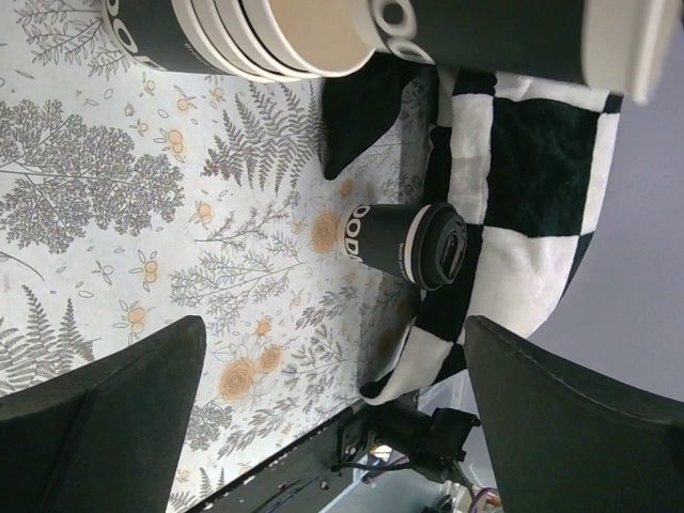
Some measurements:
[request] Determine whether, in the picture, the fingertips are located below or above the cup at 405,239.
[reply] below
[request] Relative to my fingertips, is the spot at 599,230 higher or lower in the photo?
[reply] higher
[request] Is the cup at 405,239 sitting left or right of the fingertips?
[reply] right
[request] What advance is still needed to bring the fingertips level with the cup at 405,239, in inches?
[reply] 8.5
